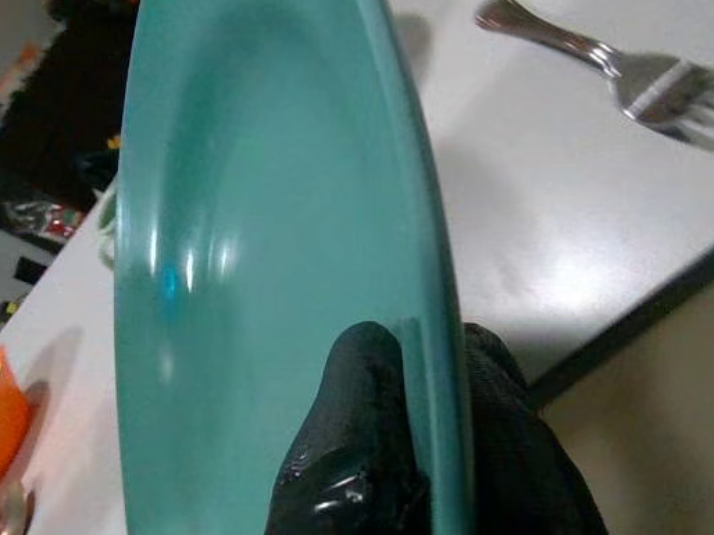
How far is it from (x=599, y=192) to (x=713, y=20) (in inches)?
2.64

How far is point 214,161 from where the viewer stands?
0.19 metres

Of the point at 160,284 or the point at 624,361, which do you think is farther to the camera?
the point at 160,284

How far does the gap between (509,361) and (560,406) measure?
111 mm

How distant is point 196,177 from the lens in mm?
197

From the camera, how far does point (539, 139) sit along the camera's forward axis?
0.22m

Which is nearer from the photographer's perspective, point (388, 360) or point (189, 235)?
point (388, 360)

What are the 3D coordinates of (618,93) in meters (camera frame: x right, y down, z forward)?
(0.093, -0.062, 0.201)

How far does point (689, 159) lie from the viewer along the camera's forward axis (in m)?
0.17

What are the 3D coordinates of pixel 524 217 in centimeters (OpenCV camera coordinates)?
(6.1, -1.8, 20.7)

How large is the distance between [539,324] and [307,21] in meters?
0.12

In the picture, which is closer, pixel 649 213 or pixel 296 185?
pixel 296 185

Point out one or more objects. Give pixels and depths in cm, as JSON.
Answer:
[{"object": "silver fork", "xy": [629, 77], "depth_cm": 20.0}]

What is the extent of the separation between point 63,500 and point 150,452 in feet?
0.85

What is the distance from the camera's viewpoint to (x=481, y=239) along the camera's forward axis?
215 mm

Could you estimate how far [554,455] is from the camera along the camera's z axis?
0.07m

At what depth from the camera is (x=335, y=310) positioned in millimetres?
127

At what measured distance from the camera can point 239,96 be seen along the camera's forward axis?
16.0 cm
